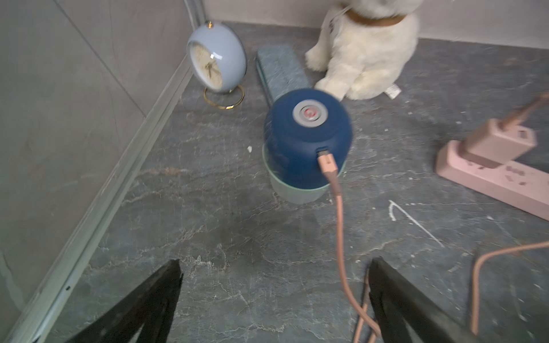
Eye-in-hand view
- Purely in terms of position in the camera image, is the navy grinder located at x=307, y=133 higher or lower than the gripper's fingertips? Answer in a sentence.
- The navy grinder located at x=307, y=133 is higher in the camera image.
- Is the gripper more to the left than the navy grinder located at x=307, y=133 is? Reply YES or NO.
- YES
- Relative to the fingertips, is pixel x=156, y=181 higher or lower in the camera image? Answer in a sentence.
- Pixel x=156, y=181 is higher in the camera image.
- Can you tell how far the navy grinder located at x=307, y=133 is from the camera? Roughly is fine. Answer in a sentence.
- The camera sees the navy grinder located at x=307, y=133 at a depth of 16 centimetres.
